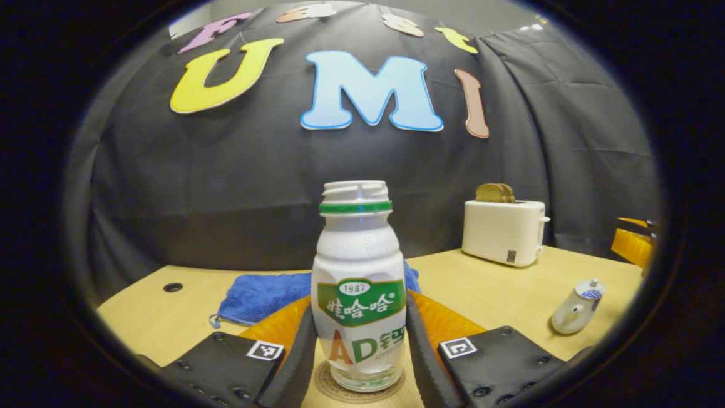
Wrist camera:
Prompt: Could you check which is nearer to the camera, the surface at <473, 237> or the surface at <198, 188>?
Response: the surface at <198, 188>

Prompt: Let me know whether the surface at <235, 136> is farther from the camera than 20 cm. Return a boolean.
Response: true

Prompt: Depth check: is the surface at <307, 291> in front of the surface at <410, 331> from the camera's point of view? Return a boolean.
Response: false

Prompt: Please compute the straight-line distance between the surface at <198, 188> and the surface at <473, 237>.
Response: 73.4 cm

